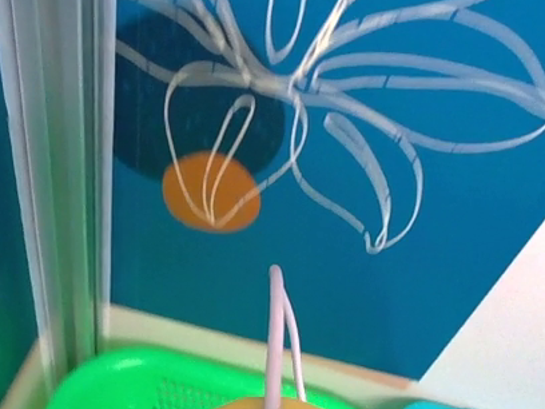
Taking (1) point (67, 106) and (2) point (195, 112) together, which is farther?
(2) point (195, 112)

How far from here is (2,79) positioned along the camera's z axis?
0.227 meters

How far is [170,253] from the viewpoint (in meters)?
0.353

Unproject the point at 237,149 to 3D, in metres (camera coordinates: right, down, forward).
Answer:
(-0.020, -0.030, 0.293)

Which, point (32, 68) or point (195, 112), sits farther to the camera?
point (195, 112)

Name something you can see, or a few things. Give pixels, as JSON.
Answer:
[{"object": "thin whitish cable", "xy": [271, 352]}]

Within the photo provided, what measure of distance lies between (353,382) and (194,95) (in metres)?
0.270

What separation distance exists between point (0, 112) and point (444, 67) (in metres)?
0.204

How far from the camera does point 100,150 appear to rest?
0.297m

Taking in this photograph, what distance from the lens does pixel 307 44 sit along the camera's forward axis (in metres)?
0.251

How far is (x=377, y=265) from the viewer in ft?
1.103

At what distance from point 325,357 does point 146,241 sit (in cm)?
16.8

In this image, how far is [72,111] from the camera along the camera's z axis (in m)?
0.264

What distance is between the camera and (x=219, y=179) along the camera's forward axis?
0.309m

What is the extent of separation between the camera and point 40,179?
27.7 centimetres

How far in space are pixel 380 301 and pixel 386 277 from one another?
0.078 feet

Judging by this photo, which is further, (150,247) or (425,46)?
(150,247)

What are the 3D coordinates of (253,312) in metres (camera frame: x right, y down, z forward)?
(-0.014, 0.079, 0.381)
